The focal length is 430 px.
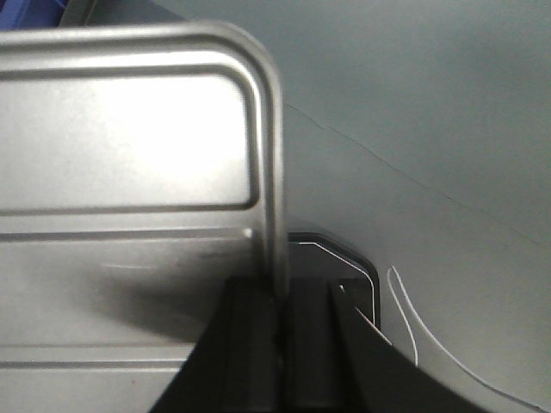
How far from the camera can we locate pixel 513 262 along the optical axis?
1.00m

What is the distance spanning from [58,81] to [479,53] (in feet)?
3.23

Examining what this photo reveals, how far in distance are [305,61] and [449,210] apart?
1.516 ft

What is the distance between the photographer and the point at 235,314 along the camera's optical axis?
0.09 meters

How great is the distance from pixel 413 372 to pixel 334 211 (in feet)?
3.12

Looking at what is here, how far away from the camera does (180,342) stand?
140mm

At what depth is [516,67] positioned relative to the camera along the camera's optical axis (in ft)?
3.04

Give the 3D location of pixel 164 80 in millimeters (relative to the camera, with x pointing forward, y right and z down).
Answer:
(105, -27, -27)

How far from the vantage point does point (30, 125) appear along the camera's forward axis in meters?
0.11

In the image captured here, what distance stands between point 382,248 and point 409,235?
0.227 feet

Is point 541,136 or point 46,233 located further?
point 541,136

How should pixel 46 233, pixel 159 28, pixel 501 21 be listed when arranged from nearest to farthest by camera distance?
pixel 159 28 < pixel 46 233 < pixel 501 21

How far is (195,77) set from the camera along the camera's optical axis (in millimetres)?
104

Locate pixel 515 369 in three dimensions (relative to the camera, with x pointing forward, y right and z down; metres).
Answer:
(1.016, 0.570, 0.421)

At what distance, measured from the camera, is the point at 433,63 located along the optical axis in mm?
931

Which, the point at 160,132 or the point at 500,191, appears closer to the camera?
the point at 160,132

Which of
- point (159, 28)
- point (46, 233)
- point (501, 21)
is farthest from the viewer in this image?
point (501, 21)

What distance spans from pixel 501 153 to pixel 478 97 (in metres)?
0.14

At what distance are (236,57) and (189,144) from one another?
25 millimetres

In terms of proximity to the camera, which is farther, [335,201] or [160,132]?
[335,201]

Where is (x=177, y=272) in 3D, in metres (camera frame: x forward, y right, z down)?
(0.123, -0.028, 0.023)

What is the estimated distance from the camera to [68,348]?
0.14 meters

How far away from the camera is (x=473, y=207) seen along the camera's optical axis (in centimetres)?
95.1
